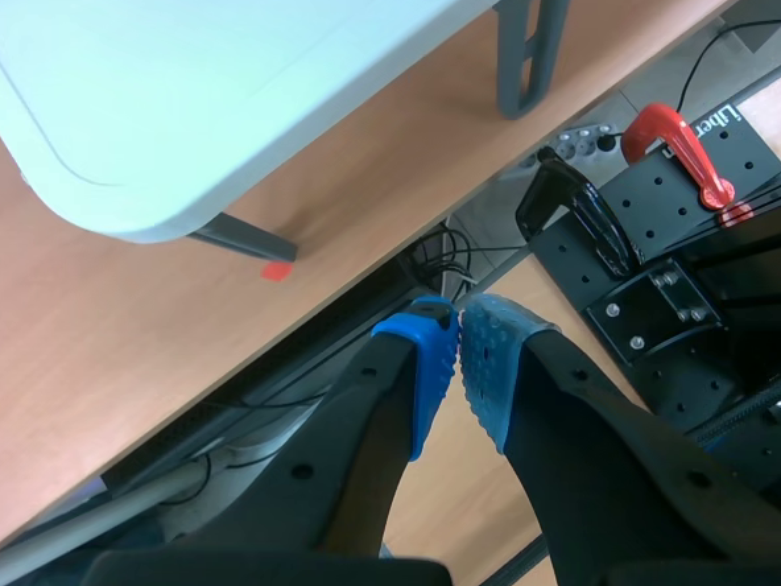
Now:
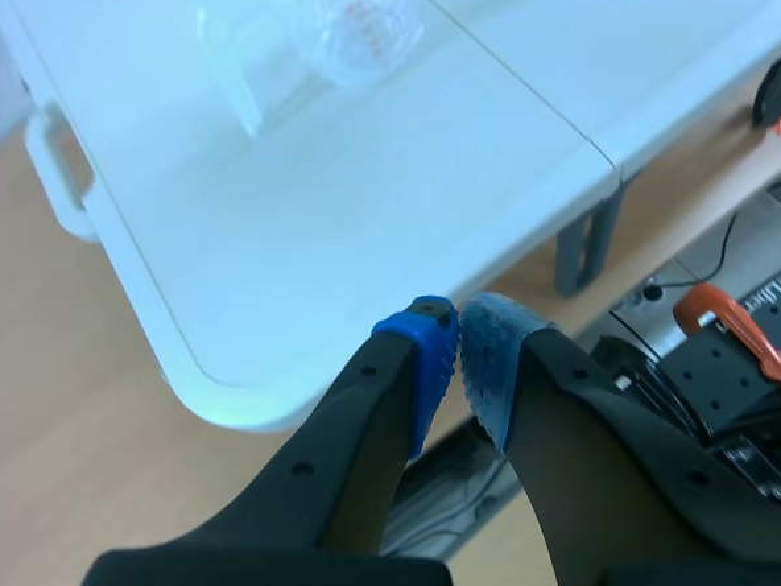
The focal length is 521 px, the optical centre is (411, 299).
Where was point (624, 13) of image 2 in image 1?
out of view
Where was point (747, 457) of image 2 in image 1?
[672, 281]
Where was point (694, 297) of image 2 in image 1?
[644, 120]
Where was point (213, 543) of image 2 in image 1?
on the gripper
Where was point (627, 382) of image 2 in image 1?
[564, 210]
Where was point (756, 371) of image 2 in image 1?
[695, 199]
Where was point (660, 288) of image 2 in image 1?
[613, 135]
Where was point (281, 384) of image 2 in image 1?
[162, 183]
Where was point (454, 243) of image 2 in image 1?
[366, 11]
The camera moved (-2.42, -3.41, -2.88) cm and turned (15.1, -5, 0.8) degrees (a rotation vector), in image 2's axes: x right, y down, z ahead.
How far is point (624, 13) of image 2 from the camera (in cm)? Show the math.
Same point in image 1: out of view, so can't triangulate
Estimated depth ≈ 31.1 cm
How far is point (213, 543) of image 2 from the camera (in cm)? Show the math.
Same point in image 1: it moves with the camera, so can't triangulate
Estimated depth ≈ 5.8 cm
